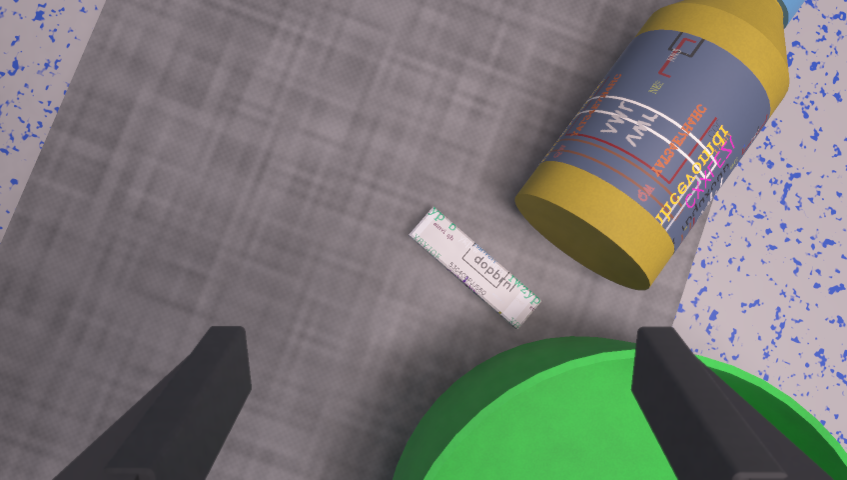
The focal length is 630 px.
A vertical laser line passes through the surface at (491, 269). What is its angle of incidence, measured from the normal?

about 0°

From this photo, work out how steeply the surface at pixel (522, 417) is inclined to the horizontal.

about 0°

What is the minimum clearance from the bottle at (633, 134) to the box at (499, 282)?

about 21 mm

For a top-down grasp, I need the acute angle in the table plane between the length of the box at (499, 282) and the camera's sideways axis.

about 41°

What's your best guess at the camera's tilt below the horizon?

about 84°

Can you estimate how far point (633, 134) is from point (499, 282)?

about 77 mm

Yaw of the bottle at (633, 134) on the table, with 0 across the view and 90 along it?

about 53°

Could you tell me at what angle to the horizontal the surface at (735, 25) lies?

about 13°

